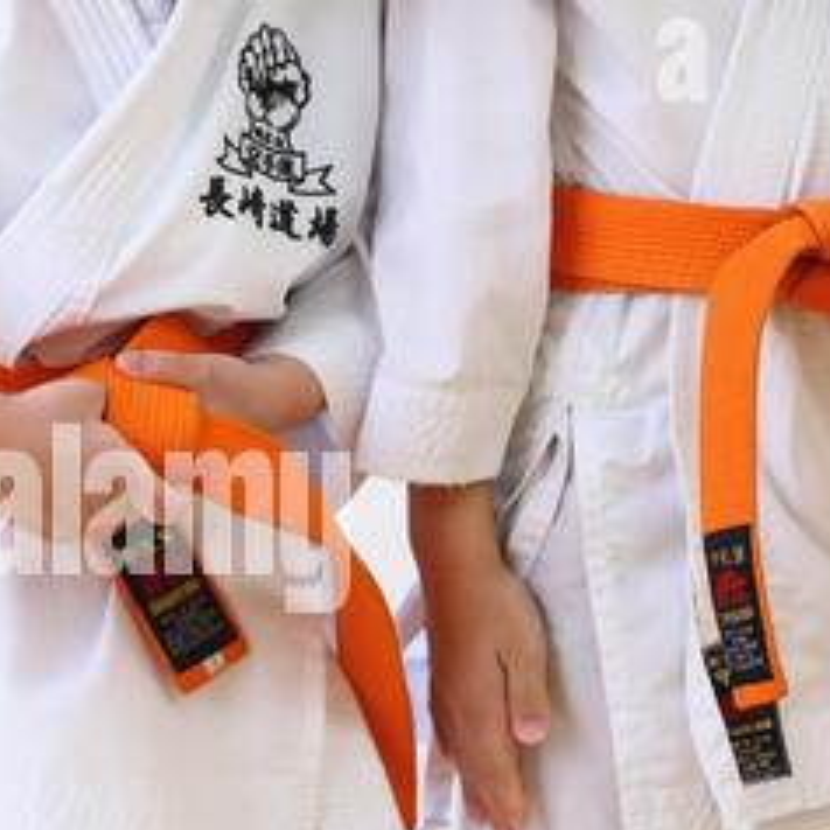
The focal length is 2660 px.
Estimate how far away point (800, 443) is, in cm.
143.0
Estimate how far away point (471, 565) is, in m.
1.460
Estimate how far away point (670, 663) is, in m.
1.444
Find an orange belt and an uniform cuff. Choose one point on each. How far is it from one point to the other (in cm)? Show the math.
Orange belt: pixel (316, 520), depth ≈ 135.3 cm
Uniform cuff: pixel (436, 432), depth ≈ 142.1 cm
Offset across the image ≈ 8.3 cm
Depth offset = 142.1 - 135.3 = 6.8 cm
Distance = sqrt(offset across the image^2 + depth offset^2) = sqrt(8.3^2 + 6.8^2) = 10.7 cm
